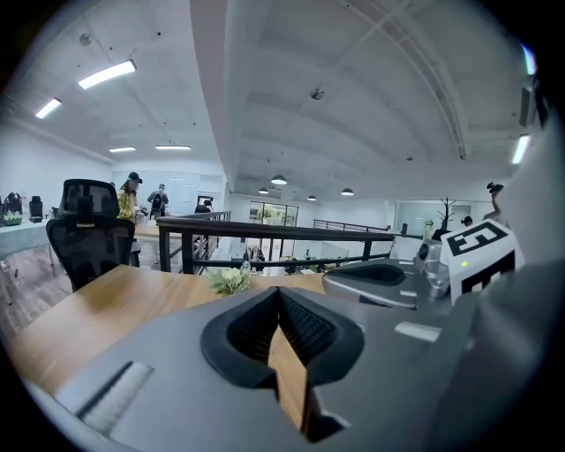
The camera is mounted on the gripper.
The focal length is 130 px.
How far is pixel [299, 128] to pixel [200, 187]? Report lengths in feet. ~13.7 ft
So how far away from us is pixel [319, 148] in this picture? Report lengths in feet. It's 14.6 ft away.
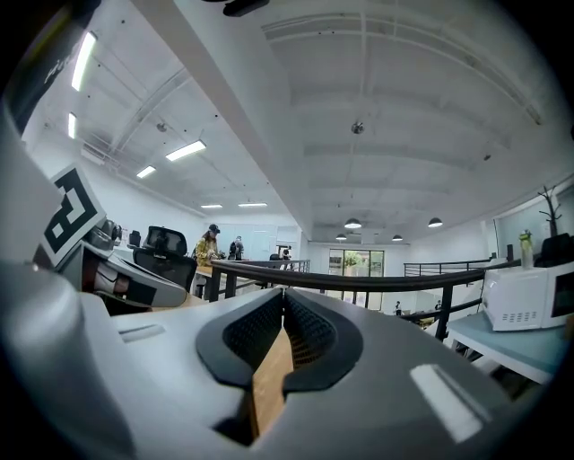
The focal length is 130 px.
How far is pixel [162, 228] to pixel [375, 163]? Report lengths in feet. ~14.9 ft
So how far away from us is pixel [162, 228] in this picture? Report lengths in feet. It's 2.5 ft away.
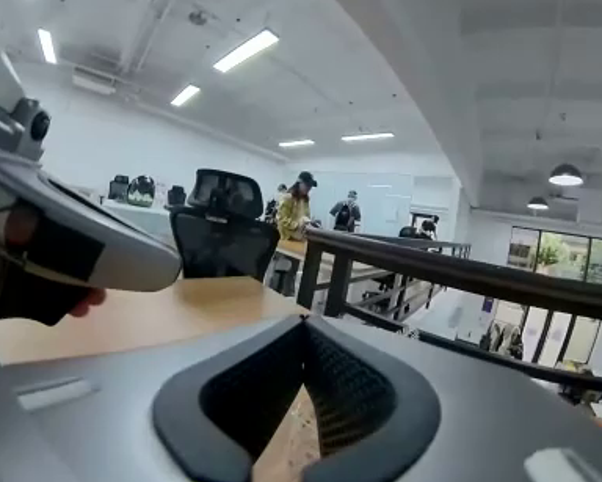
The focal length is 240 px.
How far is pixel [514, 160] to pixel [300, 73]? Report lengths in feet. ~18.0 ft
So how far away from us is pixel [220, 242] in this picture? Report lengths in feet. It's 3.4 ft away.
